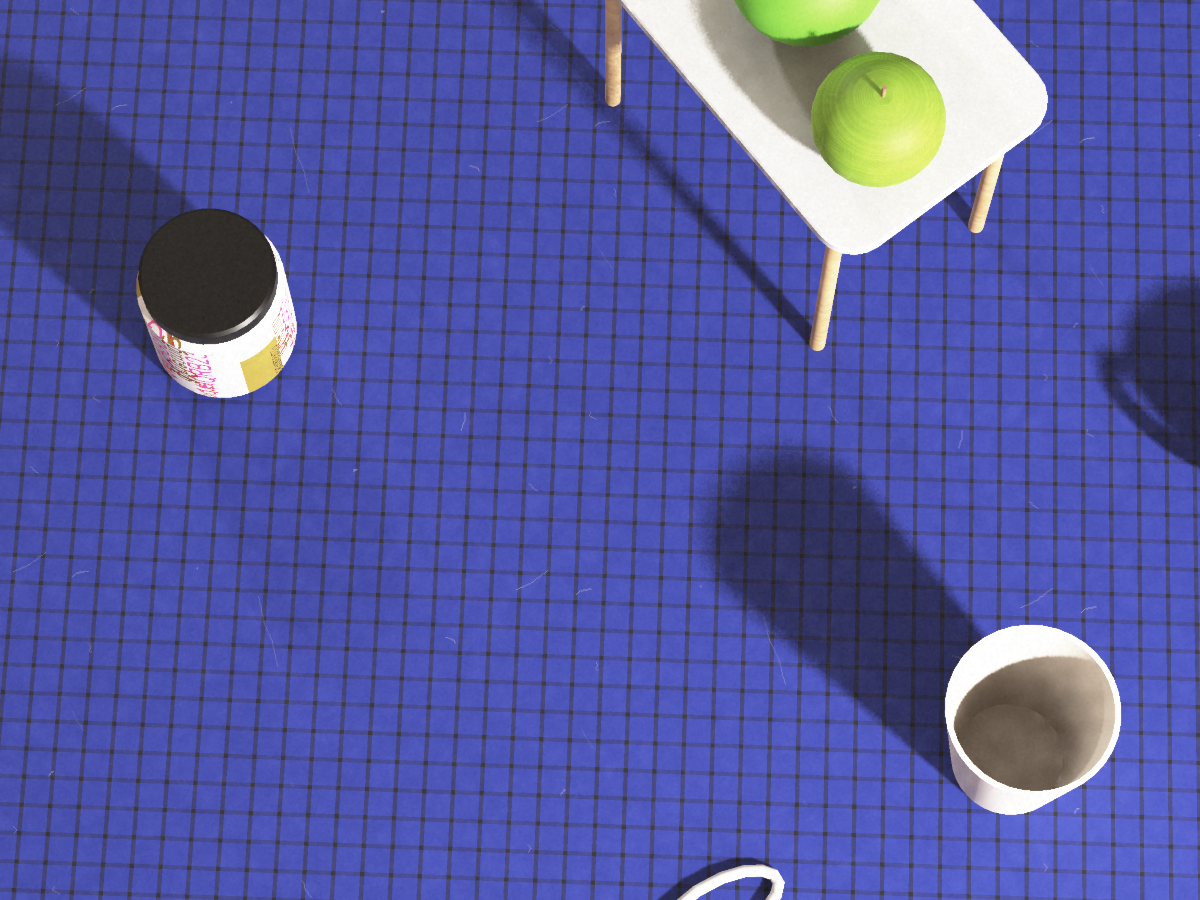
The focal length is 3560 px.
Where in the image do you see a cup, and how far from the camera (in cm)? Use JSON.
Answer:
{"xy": [1029, 717], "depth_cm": 196.4}

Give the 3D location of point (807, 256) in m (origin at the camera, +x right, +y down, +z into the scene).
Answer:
(0.119, -0.111, 2.049)

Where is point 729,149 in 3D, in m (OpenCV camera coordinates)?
(0.075, -0.175, 2.068)

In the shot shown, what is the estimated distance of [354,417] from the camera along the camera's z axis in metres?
2.020

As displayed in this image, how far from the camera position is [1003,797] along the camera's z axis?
186.9cm

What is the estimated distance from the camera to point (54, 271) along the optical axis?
80.57 inches

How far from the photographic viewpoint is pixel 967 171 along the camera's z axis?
1846 mm

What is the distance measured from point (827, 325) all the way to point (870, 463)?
0.083m

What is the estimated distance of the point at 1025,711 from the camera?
196.5 centimetres

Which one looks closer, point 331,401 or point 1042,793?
point 1042,793

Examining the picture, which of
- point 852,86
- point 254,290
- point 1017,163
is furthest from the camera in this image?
point 1017,163

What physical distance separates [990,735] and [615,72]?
1.414ft

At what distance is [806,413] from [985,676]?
200 mm

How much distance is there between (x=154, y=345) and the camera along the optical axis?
1.995 meters

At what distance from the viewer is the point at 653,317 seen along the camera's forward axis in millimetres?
2038

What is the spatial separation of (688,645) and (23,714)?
14.57 inches

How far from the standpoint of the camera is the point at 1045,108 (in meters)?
1.857
